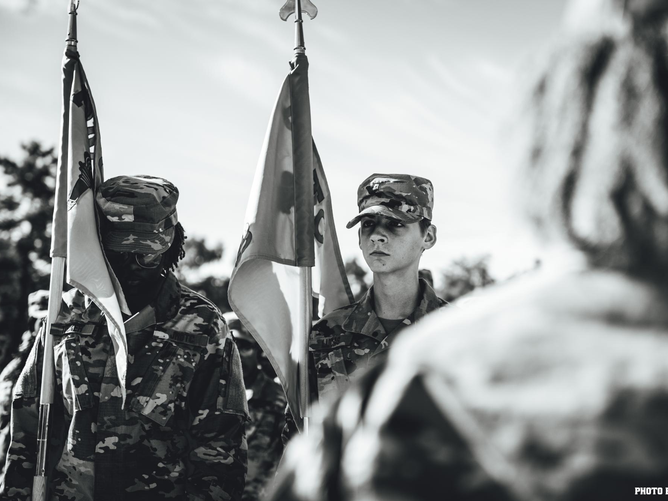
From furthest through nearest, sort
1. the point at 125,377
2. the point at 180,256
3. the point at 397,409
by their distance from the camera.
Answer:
the point at 180,256 > the point at 125,377 > the point at 397,409

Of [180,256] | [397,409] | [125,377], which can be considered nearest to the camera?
[397,409]

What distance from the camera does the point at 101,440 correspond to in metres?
3.44

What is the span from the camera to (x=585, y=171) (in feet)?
3.50

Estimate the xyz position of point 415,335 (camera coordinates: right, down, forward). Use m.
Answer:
(0.14, 0.15, 1.13)

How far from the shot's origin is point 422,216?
3985 millimetres

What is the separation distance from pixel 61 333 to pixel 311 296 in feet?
4.69

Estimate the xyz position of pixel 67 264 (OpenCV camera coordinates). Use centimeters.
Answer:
(-152, 8, 384)

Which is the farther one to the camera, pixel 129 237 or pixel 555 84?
pixel 129 237

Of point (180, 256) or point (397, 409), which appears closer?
point (397, 409)

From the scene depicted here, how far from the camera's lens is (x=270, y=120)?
13.1 ft

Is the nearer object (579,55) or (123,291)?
(579,55)

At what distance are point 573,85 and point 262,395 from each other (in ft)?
18.9

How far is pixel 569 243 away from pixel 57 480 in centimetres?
326

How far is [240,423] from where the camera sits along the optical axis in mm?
3473

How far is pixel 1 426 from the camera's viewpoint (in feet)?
16.8

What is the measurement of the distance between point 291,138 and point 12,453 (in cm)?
232

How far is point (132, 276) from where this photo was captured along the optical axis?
3.86 metres

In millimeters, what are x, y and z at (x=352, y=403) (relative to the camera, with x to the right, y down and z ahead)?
(32, 256, 1115)

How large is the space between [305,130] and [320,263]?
0.84 meters

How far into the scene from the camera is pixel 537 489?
37.6 inches

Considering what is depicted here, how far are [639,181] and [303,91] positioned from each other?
3233mm

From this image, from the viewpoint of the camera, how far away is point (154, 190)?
3742 millimetres
